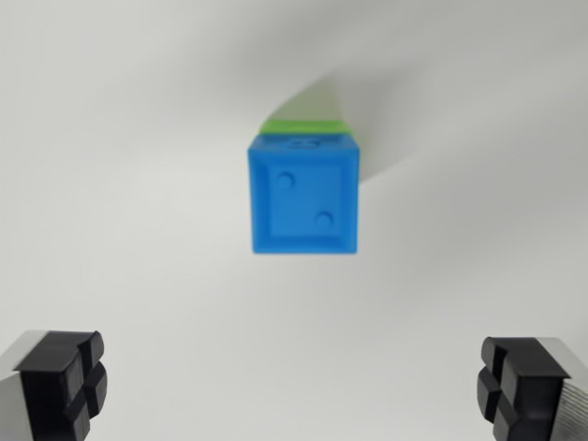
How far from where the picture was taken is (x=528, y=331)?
1.211 ft

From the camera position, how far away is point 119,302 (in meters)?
0.369

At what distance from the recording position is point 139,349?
38.1 centimetres

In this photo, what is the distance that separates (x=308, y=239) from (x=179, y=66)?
15.7cm

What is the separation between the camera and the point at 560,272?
354 millimetres

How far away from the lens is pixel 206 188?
339mm

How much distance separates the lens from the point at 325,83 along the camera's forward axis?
316 millimetres

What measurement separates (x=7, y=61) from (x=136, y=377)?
0.823 ft

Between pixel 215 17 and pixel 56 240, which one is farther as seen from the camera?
pixel 56 240

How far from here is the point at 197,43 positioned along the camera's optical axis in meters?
0.310

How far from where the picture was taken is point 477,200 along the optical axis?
338 mm

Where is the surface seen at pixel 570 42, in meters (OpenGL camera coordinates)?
(0.178, 0.115, -0.305)

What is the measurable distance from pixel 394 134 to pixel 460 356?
0.186 meters

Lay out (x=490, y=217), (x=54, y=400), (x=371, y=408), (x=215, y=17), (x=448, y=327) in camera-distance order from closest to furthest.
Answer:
(x=54, y=400) < (x=215, y=17) < (x=490, y=217) < (x=448, y=327) < (x=371, y=408)

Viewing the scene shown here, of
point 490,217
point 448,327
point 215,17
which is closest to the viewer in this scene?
point 215,17

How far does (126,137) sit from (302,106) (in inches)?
4.83

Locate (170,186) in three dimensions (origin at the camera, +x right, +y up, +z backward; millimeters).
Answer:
(-88, 24, -340)

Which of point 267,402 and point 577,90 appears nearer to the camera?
point 577,90

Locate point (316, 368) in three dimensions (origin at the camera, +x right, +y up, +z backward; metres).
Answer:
(0.018, -0.120, -0.383)

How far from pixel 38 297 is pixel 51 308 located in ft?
0.042

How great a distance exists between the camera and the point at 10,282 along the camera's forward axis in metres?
0.366

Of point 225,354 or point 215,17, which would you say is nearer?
point 215,17

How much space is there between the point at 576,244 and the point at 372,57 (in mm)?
203
